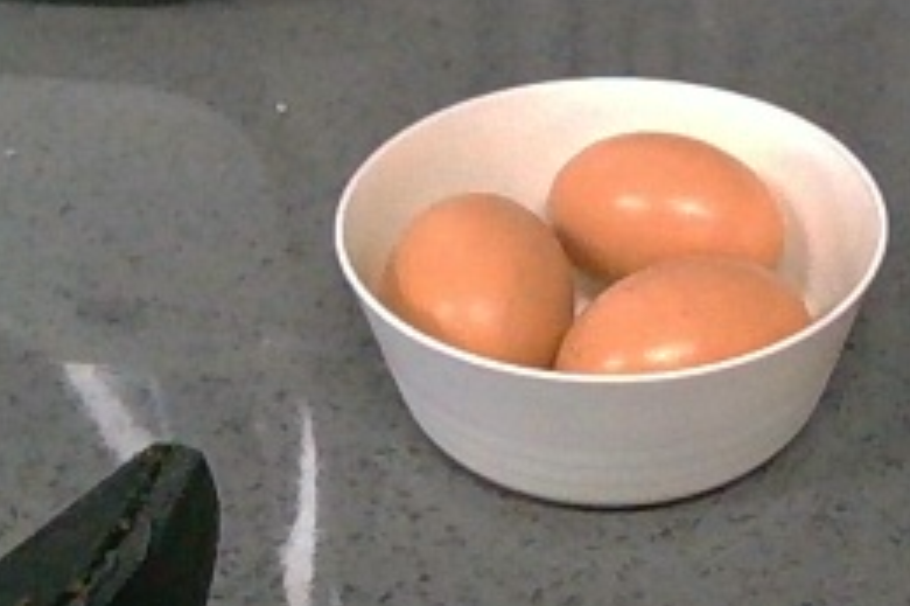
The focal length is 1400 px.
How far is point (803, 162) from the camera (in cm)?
33.1
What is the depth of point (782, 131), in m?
0.34
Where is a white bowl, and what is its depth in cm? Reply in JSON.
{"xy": [663, 436], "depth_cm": 27.0}
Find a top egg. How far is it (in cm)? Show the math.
Position in the image: (649, 197)
Opposite edges: (547, 215), (770, 191)
Span in pixels = sqrt((770 - 547)^2 + (215 - 191)^2) = 224 px
Physical span ≈ 5.3 cm
Depth = focal length * physical span / span in pixels = 1400 * 5.3 / 224 = 33.1 cm
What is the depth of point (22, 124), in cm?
43.1
